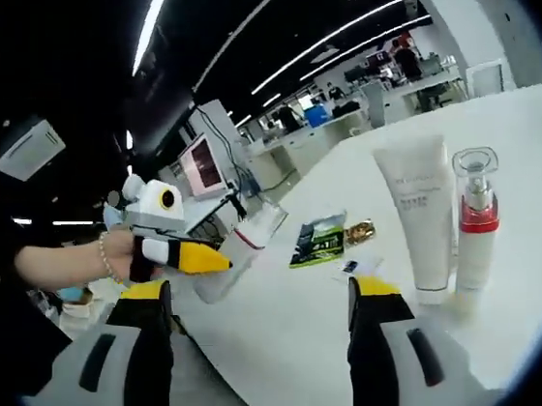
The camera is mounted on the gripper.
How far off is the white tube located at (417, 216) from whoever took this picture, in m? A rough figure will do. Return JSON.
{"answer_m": 0.13}
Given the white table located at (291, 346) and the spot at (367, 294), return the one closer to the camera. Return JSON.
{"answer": "spot at (367, 294)"}
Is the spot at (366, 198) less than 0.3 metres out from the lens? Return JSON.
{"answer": false}
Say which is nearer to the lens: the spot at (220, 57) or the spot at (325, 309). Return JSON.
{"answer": "spot at (325, 309)"}
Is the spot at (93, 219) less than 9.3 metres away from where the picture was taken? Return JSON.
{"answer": true}
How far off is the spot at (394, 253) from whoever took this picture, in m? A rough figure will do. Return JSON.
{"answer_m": 0.27}
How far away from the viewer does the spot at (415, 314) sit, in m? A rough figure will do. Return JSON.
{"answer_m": 0.17}
